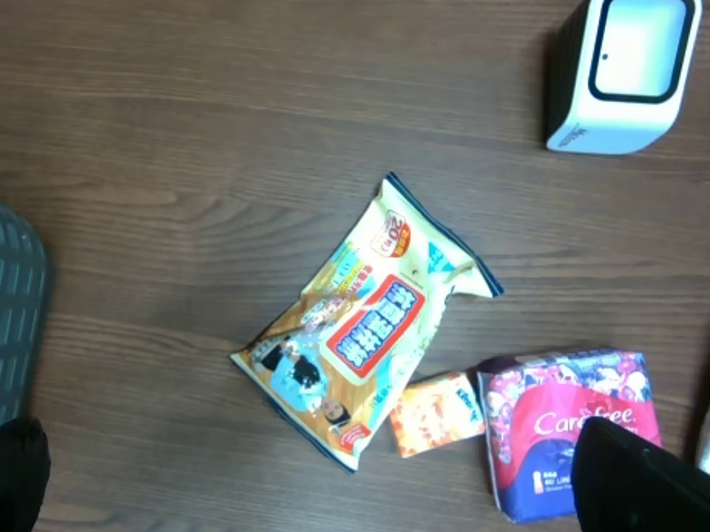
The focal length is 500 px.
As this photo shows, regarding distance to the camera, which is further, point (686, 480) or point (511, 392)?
point (511, 392)

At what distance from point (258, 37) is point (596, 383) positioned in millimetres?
420

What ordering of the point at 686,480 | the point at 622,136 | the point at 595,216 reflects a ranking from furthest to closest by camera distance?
the point at 595,216
the point at 622,136
the point at 686,480

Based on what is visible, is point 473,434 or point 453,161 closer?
point 473,434

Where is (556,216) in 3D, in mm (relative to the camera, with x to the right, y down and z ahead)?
(184, -46, 484)

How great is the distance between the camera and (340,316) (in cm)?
42.0

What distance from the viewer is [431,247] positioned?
1.376ft

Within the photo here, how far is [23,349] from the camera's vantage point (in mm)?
376

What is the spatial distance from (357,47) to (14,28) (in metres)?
0.325

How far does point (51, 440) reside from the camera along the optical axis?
8.4 cm

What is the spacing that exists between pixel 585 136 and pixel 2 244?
471 millimetres

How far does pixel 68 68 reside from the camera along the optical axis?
1.448ft

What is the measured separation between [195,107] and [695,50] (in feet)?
1.584

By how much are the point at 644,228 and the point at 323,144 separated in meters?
0.308

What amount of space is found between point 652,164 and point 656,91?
0.090m

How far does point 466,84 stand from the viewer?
487 mm

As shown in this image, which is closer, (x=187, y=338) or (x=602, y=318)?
(x=187, y=338)

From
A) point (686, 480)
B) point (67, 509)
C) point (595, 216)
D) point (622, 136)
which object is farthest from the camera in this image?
point (595, 216)

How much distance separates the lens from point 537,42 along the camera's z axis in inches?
19.65

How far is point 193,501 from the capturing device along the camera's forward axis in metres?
0.418

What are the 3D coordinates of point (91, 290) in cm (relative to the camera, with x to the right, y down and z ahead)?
(-23.5, 2.2, 42.5)

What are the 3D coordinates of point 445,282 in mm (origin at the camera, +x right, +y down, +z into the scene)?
(70, 14, 408)

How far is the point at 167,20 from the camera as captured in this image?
1.501 feet
